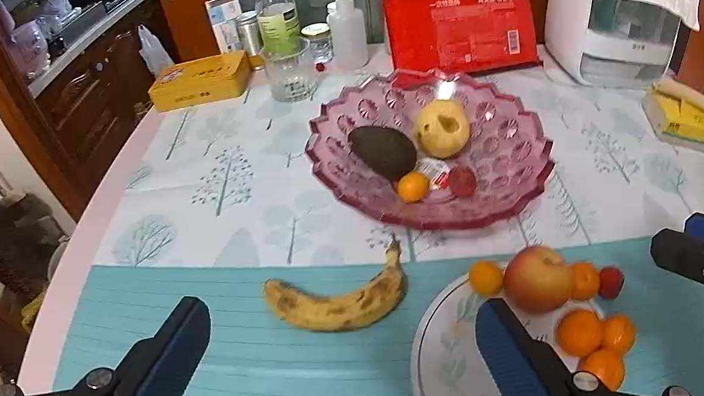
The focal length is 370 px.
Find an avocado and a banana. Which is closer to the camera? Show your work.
Avocado: at (386, 151), depth ≈ 40.9 cm
Banana: at (355, 310), depth ≈ 30.9 cm
Compare the depths: 30.9 < 40.9
Answer: banana
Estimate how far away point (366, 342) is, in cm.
31.8
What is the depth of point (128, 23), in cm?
148.5
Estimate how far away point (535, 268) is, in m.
0.281
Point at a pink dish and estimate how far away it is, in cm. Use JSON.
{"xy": [507, 151], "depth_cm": 41.3}
